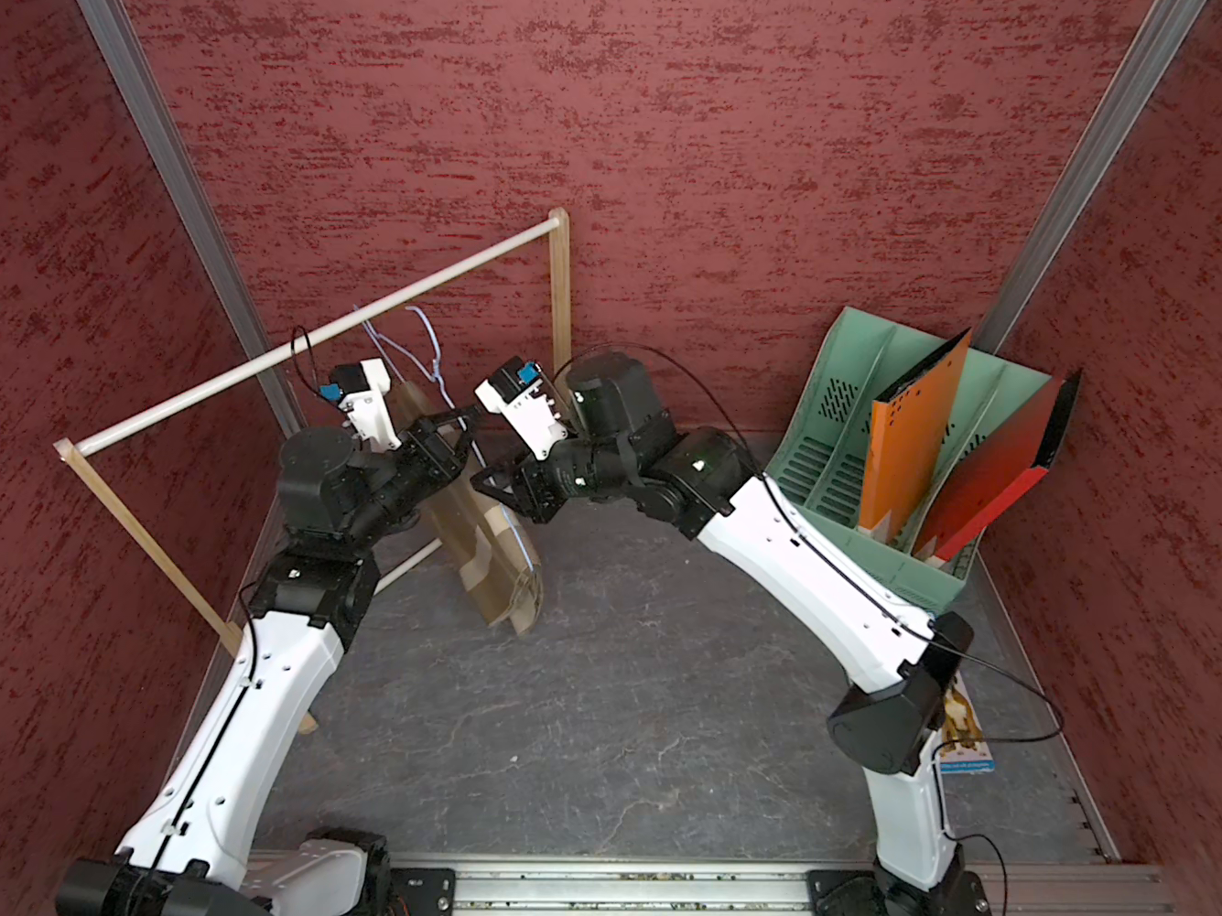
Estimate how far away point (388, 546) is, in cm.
106.9
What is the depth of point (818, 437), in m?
1.221
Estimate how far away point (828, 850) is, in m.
0.800
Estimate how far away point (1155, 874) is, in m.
0.781
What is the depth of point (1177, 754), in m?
0.757
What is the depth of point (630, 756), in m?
0.866
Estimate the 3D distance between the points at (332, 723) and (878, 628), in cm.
71.7
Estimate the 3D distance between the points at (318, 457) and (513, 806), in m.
0.534
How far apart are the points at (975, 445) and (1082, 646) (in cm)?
33.4
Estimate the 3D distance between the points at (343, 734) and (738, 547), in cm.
63.3
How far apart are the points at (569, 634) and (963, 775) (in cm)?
54.5
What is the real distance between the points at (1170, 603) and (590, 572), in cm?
72.7
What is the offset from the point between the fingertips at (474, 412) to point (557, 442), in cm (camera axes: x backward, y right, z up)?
5.7, 9.0, -3.6
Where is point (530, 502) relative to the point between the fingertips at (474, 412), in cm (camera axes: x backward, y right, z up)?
8.4, 6.6, -9.4
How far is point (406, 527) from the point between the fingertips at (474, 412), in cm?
14.2
